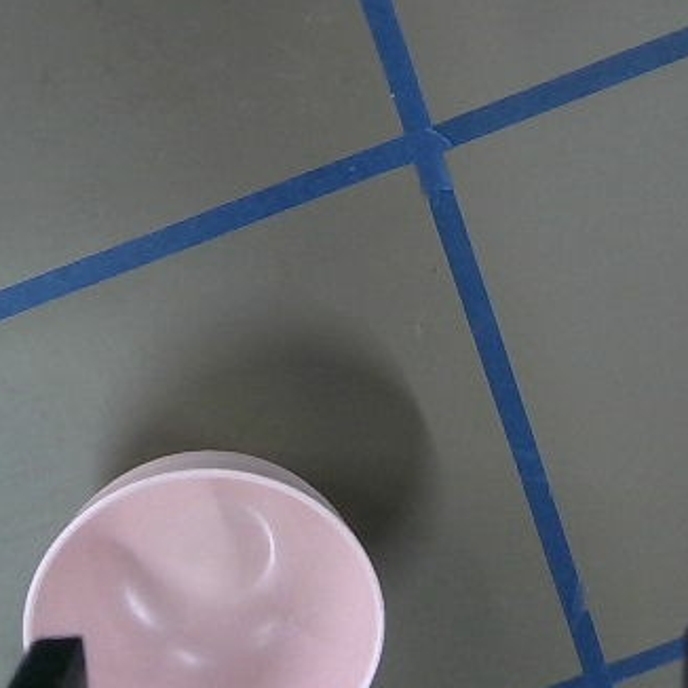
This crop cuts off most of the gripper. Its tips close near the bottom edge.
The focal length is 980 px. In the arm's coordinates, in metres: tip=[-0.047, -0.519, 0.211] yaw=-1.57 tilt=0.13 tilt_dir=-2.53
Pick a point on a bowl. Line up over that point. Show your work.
Bowl: at (220, 594)
Spot straight below the gripper: (302, 348)
Error right in the picture ≈ -0.034 m
Error up in the picture ≈ -0.098 m
Picture right, in the arm's axes = (cos(yaw), sin(yaw)) = (cos(-1.57), sin(-1.57)) = (0.001, -1.000)
Picture up, in the arm's axes = (-sin(yaw), cos(yaw)) = (1.000, 0.001)
Move = error right × picture right + error up × picture up = -0.034 × (0.001, -1.000) + (-0.098) × (1.000, 0.001) = (-0.098, 0.034) m
New position = tip + move = (-0.047, -0.519) + (-0.098, 0.034) = (-0.145, -0.485) m
Distance to move = √((-0.098)² + 0.034²) = 0.104 m
Lined up to begin with (within 0.02 m)? 0.104 ≥ 0.02, so no
